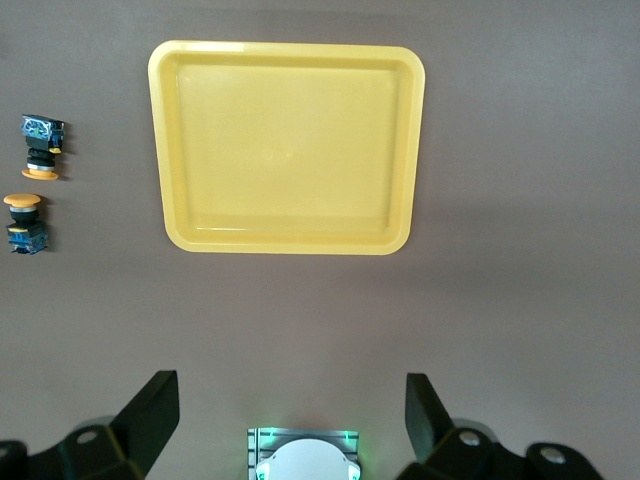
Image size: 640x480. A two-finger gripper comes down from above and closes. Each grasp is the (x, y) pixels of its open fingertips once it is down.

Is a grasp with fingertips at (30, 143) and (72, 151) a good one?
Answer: Yes

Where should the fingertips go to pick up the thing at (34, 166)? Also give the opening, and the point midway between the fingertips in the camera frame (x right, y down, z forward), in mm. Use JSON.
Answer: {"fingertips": [[33, 111], [59, 180]], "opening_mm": 90, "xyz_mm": [-364, -125, 507]}

